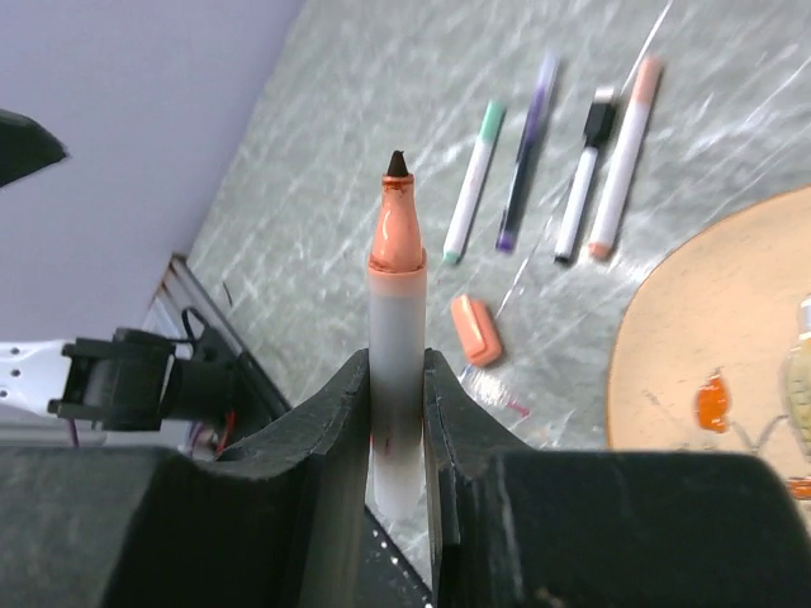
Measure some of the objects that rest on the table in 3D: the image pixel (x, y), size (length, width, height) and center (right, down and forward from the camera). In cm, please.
orange marker cap: [477, 331]; [4.7, 2.2, 1.9]; [4.8, 1.7, 32.5] cm

